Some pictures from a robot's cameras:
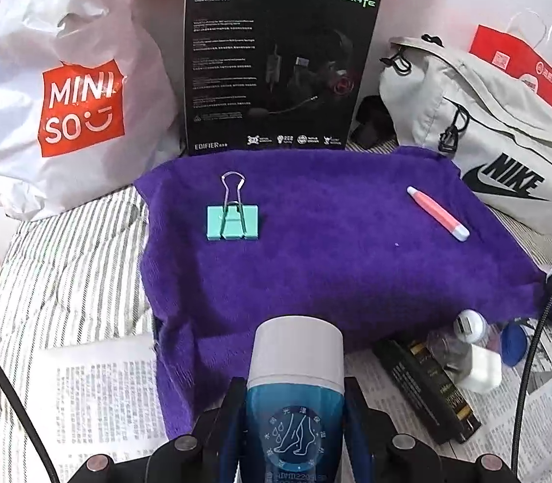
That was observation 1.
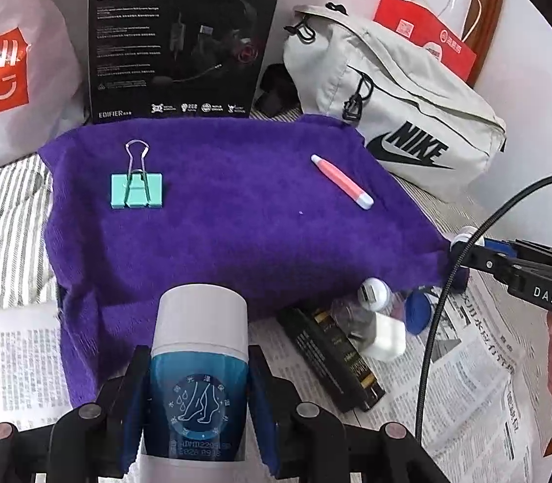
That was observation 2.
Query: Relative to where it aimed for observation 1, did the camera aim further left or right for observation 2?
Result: right
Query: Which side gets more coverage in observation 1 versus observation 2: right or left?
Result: left
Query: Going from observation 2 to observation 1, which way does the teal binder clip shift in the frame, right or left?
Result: right
